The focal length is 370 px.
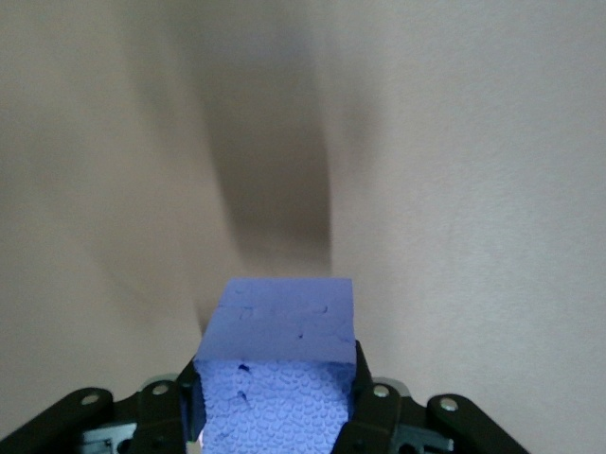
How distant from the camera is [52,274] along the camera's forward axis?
301 mm

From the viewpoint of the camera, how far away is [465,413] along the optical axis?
0.10m

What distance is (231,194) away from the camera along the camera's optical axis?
0.24 metres

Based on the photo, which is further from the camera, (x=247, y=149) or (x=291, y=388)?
(x=247, y=149)

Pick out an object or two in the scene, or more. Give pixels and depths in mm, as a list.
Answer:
- purple block [277,325]: 141 mm

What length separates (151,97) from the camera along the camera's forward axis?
23.0 cm

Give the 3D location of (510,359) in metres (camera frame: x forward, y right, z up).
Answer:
(0.243, 0.137, -0.086)

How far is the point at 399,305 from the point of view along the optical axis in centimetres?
24.5

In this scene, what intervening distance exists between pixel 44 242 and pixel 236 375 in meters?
0.25

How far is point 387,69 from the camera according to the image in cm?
19.7

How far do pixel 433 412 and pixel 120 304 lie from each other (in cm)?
26.6

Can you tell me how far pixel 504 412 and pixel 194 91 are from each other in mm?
302

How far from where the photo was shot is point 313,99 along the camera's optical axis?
21.0 cm

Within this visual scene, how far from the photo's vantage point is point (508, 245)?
0.711 feet

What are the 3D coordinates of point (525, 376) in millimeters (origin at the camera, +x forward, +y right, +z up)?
(245, 148, -98)

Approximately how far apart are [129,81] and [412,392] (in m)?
0.29

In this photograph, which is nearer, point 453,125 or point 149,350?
point 453,125

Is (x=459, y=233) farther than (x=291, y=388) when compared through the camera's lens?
Yes
